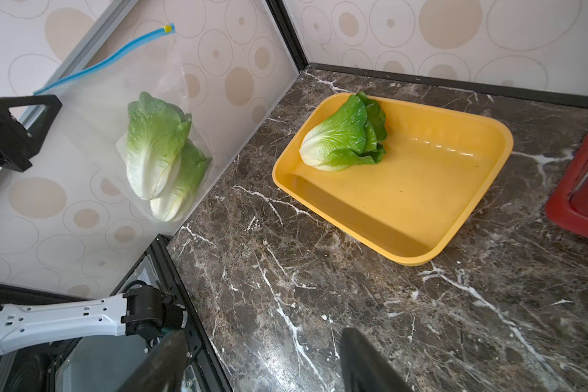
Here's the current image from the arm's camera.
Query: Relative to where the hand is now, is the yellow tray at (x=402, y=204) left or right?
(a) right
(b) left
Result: a
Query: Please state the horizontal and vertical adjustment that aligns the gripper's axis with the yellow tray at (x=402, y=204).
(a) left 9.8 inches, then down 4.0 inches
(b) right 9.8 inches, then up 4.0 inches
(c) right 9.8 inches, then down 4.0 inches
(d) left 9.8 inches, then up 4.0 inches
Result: c
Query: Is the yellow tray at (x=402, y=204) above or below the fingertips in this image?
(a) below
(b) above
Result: b
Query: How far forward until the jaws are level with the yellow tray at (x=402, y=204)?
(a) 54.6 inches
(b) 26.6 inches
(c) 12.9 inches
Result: c
